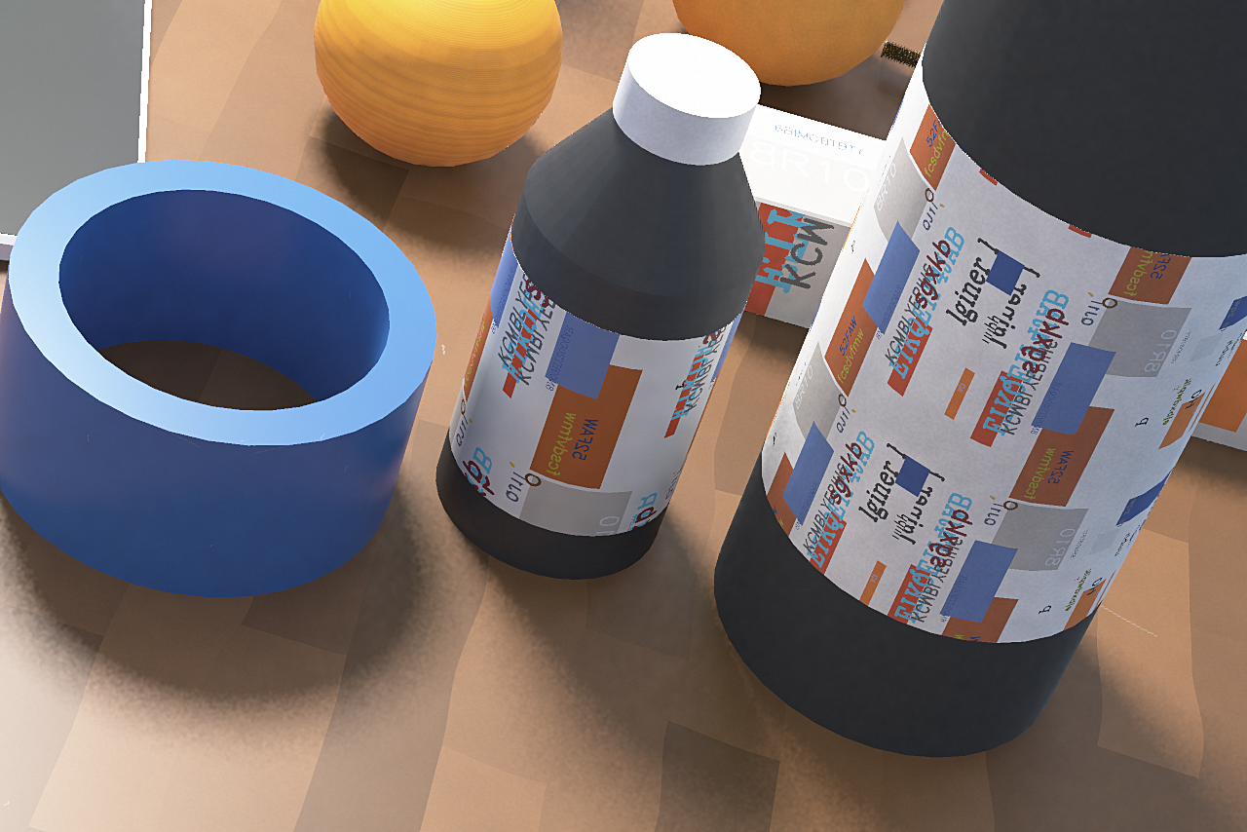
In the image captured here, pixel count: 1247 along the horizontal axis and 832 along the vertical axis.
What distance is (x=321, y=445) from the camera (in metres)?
0.65

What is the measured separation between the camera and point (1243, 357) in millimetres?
792

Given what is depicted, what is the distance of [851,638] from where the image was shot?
0.67 m

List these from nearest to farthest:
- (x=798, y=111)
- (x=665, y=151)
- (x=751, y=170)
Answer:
(x=665, y=151), (x=751, y=170), (x=798, y=111)

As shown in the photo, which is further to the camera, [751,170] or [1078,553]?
[751,170]

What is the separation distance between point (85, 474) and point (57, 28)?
0.626ft

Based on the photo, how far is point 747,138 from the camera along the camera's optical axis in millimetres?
794

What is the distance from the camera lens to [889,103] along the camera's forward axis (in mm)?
895

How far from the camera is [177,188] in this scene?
69.7cm

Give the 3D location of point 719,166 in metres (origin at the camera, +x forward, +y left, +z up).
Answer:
(0.646, -0.021, 0.055)

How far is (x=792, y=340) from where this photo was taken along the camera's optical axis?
796 mm

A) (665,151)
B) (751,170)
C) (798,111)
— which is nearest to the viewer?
(665,151)

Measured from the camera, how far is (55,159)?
75.7 cm

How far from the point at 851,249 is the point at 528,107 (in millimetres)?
165

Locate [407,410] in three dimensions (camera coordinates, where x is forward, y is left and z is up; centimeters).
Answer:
(67.0, 4.9, 0.1)

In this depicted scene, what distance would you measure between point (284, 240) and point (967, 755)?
0.20 meters

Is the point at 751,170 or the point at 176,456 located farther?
the point at 751,170

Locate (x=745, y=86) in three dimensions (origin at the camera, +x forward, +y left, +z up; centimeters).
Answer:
(64.4, -2.7, 7.2)

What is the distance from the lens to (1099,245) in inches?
23.33

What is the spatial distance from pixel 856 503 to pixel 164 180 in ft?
0.60

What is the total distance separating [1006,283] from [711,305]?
3.03 inches

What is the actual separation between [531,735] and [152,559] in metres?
0.09
